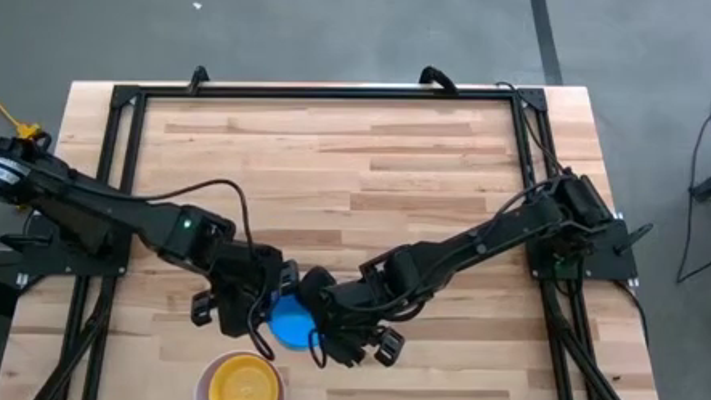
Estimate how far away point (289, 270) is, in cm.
77.5
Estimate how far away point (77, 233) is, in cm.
87.3
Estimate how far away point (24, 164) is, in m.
0.684
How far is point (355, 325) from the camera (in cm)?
74.4
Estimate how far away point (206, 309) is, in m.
0.788
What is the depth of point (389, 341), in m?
0.789
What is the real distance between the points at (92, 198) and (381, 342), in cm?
46.5
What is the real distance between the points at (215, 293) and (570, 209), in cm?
50.8
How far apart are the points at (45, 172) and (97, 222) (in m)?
0.279
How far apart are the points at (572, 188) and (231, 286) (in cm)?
49.1
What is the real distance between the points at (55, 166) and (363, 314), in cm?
43.7
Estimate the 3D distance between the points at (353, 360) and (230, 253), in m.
0.237
